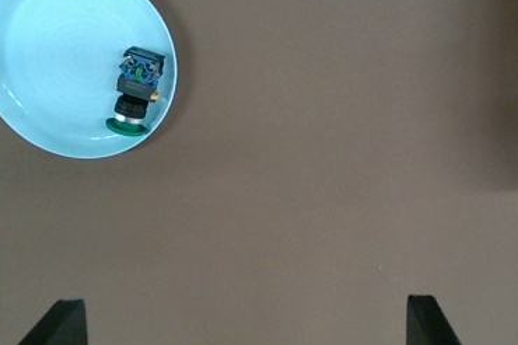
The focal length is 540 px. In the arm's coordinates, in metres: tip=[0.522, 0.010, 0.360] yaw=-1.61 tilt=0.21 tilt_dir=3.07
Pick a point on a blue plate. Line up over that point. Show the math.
Blue plate: pixel (60, 24)
Where the gripper would land: (275, 54)
Offset right in the picture ≈ -0.200 m
Offset up in the picture ≈ 0.034 m
Picture right, in the arm's axes = (cos(yaw), sin(yaw)) = (cos(-1.61), sin(-1.61)) = (-0.039, -0.999)
Picture up, in the arm's axes = (-sin(yaw), cos(yaw)) = (0.999, -0.039)
Move = offset right × picture right + offset up × picture up = -0.200 × (-0.039, -0.999) + 0.034 × (0.999, -0.039) = (0.042, 0.198) m
Goal = tip + move = (0.522, 0.010) + (0.042, 0.198) = (0.564, 0.208) m
Distance to move = √(0.042² + 0.198²) = 0.202 m
Lined up before the move (within 0.02 m)? 0.202 ≥ 0.02, so no
